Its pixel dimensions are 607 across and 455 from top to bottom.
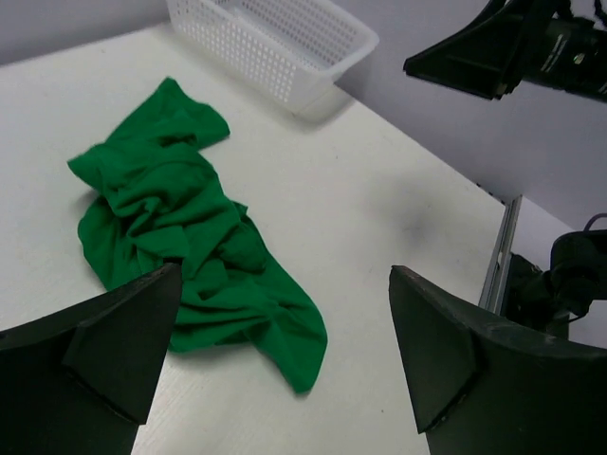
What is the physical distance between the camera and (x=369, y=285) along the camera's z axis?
18.94 inches

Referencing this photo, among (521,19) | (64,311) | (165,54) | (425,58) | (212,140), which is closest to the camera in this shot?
(64,311)

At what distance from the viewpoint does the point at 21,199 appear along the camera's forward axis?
1.269 ft

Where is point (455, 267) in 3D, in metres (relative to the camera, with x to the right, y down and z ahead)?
(0.239, 0.055, 0.557)

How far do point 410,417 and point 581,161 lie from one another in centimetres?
57.6

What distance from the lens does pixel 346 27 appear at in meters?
0.709

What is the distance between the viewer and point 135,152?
1.233ft

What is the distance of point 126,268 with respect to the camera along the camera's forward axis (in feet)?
1.166

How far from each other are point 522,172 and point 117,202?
724 millimetres

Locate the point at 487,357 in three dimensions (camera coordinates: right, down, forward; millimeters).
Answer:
(37, 25, 71)

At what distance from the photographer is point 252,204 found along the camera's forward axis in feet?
1.615

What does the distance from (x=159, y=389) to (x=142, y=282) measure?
0.254m

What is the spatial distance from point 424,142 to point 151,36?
560mm

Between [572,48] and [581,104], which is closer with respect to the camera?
[572,48]

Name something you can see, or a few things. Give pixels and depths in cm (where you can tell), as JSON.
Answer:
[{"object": "t-shirt", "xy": [185, 242], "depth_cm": 34.9}, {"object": "basket", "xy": [276, 43]}]

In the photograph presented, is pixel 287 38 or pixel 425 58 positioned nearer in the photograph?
pixel 425 58

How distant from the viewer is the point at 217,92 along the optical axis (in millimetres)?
603

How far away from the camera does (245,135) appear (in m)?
0.565
